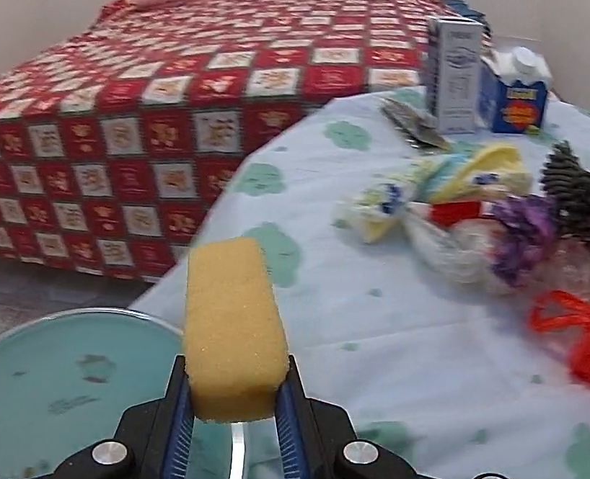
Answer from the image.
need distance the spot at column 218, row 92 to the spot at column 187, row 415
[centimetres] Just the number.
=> 67.3
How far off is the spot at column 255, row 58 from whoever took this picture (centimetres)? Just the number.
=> 76.9
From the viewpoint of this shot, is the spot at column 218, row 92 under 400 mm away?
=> No
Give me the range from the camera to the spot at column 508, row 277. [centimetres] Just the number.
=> 24.1
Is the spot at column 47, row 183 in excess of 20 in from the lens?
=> Yes
